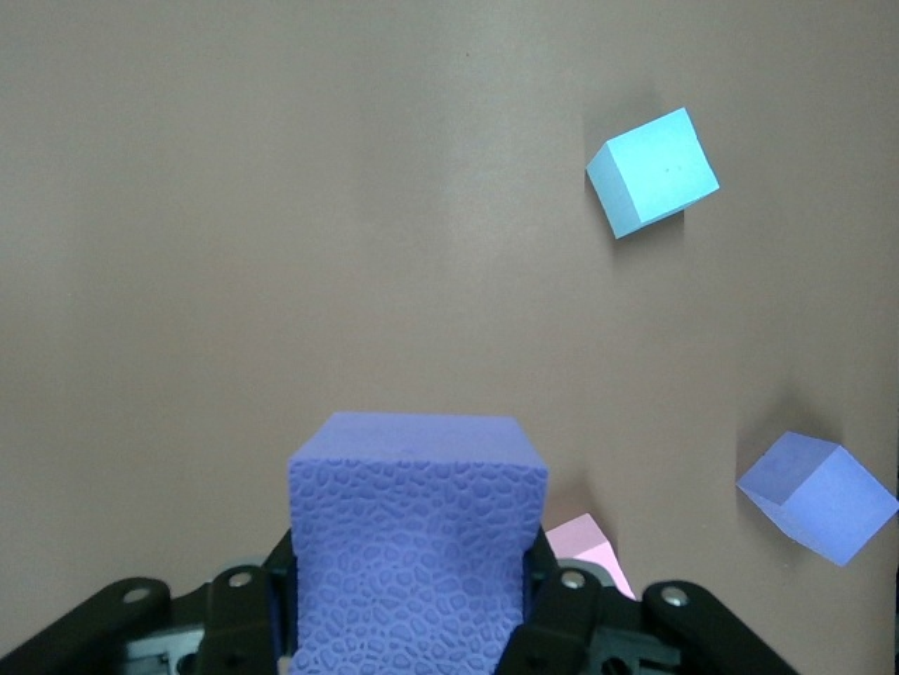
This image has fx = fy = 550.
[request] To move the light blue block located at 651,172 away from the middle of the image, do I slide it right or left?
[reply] right
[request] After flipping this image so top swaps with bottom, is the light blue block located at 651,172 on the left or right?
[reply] right
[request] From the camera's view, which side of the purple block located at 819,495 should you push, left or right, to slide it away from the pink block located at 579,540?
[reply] left
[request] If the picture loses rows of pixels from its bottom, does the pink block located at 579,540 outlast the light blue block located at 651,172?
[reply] no
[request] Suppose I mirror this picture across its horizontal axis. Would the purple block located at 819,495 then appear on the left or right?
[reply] right
